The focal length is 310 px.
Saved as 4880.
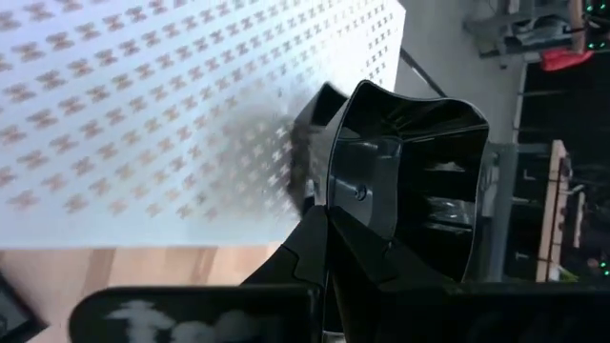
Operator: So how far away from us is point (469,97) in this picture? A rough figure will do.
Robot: 3.0 m.
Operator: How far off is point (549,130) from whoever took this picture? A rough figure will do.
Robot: 3.6 m.
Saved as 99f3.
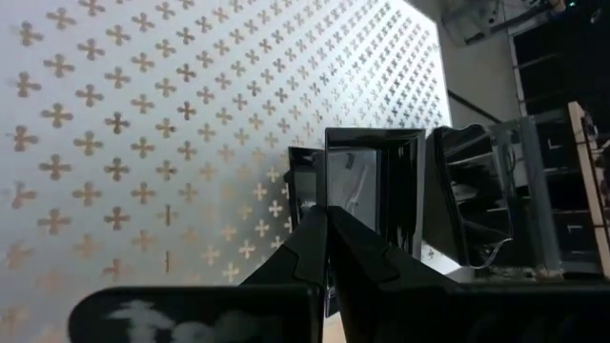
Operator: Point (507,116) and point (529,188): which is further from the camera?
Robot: Point (507,116).
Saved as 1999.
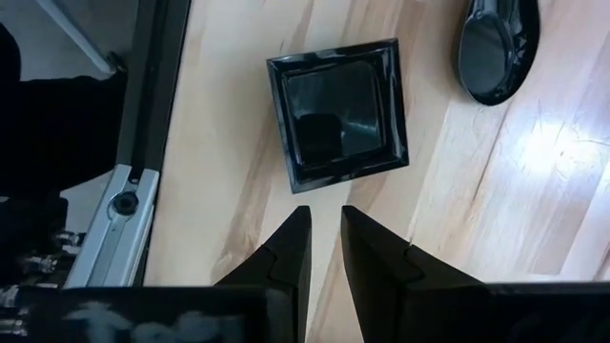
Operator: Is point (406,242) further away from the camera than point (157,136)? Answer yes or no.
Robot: No.
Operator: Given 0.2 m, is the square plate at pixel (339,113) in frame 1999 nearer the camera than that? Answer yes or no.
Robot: Yes.
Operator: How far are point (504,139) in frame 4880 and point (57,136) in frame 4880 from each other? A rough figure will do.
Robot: 4.7 m.
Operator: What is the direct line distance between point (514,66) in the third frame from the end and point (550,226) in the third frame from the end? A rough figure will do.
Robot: 2.7 m.
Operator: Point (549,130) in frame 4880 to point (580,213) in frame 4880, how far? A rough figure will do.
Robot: 1.7 m.
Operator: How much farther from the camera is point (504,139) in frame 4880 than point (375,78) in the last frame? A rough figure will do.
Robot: 3.8 m.
